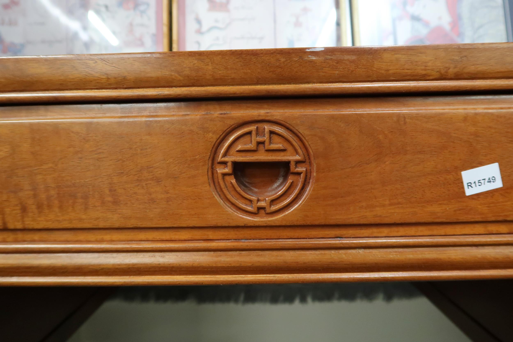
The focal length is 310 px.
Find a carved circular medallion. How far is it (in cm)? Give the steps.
Location: (261, 169)
Edges: (208, 176), (313, 162)
Size in the image = √((313 - 208)² + (176 - 162)²) = 106 px
True size ≈ 7.7 cm
Distance from the camera = focal length · true size / size in the image = 310 · 7.7 / 106 = 22.5 cm
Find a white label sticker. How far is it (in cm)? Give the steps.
Location: (481, 179)
Edges: (463, 184), (500, 173)
Size in the image = √((500 - 463)² + (184 - 173)²) = 39 px
True size ≈ 2.7 cm
Distance from the camera = focal length · true size / size in the image = 310 · 2.7 / 39 = 21.5 cm
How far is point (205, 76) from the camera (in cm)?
21.9
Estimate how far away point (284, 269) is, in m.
0.220
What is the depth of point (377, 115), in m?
0.217
